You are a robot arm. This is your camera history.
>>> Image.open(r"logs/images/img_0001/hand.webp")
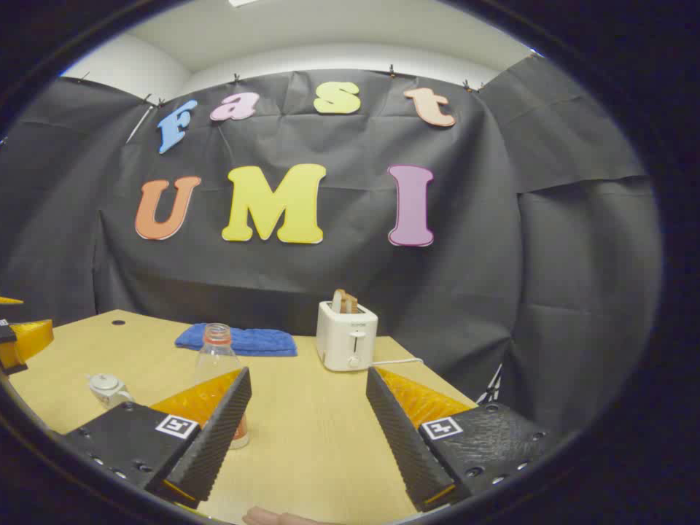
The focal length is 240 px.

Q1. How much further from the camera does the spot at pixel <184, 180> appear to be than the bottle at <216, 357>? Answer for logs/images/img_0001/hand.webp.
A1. 547 mm

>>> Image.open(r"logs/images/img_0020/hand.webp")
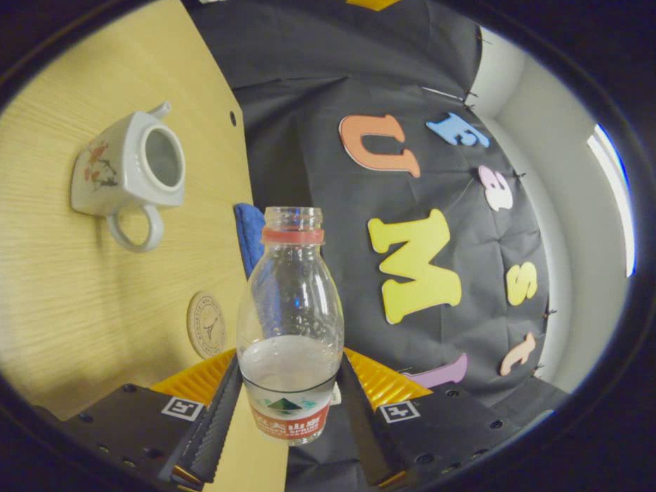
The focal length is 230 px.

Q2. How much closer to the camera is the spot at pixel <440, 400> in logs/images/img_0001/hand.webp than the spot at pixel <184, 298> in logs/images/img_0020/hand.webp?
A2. 128 mm

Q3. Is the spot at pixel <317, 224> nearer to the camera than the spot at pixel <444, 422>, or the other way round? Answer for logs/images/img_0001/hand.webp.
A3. The spot at pixel <444, 422>

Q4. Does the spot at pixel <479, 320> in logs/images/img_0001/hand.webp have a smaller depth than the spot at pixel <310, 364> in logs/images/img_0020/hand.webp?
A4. Nope

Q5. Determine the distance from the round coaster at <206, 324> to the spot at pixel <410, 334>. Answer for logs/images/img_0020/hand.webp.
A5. 628 mm

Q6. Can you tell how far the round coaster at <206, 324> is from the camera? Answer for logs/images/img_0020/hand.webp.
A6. 240 mm

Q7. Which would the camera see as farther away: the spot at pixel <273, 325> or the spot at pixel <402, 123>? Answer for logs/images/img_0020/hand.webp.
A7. The spot at pixel <402, 123>

